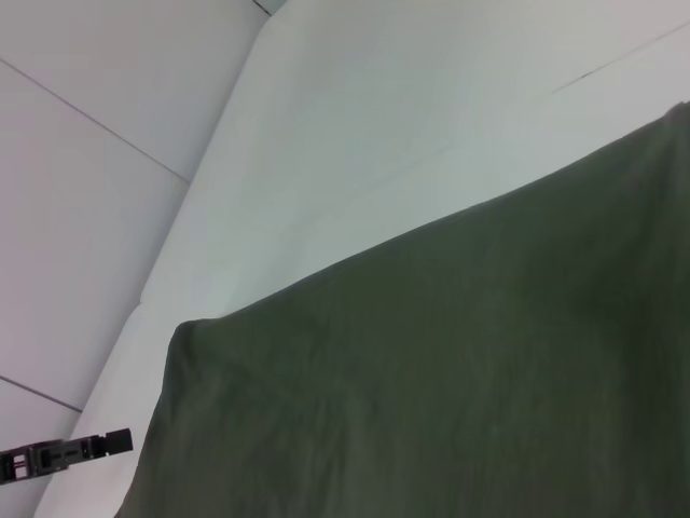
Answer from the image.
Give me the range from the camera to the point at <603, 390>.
10.7 in
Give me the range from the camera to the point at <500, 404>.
12.2 in
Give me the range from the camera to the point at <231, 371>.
21.9 in
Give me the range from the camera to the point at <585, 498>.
10.0 in
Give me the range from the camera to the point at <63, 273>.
35.6 in
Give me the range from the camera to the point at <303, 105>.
31.2 in
